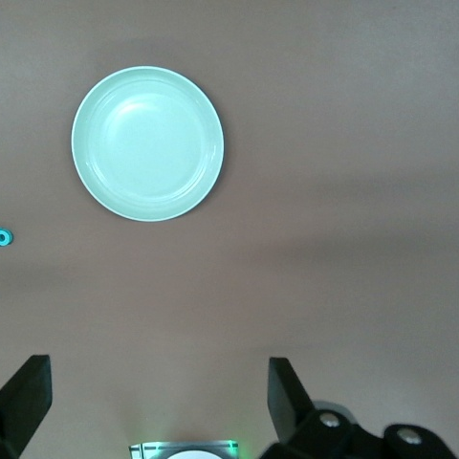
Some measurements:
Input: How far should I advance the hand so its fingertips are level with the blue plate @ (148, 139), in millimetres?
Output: 354 mm
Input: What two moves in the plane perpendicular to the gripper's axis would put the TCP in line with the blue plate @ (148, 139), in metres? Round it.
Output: 0.04 m to the left, 0.14 m up
